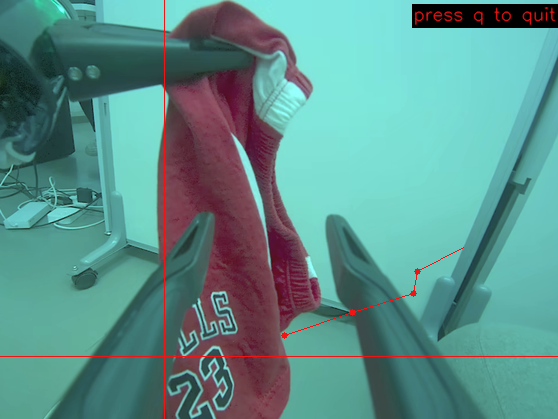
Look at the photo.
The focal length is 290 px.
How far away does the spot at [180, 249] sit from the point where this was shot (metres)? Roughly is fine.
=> 0.09 m
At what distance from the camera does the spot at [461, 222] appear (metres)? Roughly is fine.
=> 0.63 m
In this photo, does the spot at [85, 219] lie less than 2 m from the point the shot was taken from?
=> Yes
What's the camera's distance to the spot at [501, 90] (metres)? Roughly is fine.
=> 0.53 m
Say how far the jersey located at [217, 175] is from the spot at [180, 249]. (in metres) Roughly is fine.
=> 0.05 m
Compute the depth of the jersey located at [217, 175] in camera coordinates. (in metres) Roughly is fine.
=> 0.12 m
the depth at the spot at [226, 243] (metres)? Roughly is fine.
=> 0.14 m
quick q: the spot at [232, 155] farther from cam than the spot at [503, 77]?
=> No
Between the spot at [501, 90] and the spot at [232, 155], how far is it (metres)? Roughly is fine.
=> 0.63 m
